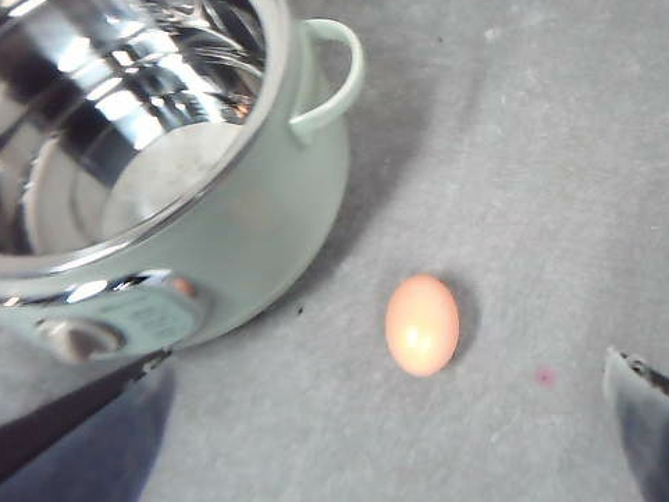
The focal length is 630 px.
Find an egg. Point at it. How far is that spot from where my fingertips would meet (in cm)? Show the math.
Where the fingertips would meet: at (405, 366), depth: about 13.4 cm
Egg: at (422, 323), depth: about 35.0 cm
Forward = object depth - fingertip depth = 35.0 - 13.4 = 21.6 cm
Right of the fingertips: about 0.9 cm
Down from the fingertips: about 1.8 cm
Straight-line distance = sqrt(forward^2 + right^2 + down^2) = sqrt(21.6^2 + 0.9^2 + 1.8^2) = 21.7 cm
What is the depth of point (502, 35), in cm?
47.8
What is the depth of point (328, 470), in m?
0.359
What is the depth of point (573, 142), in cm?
42.5
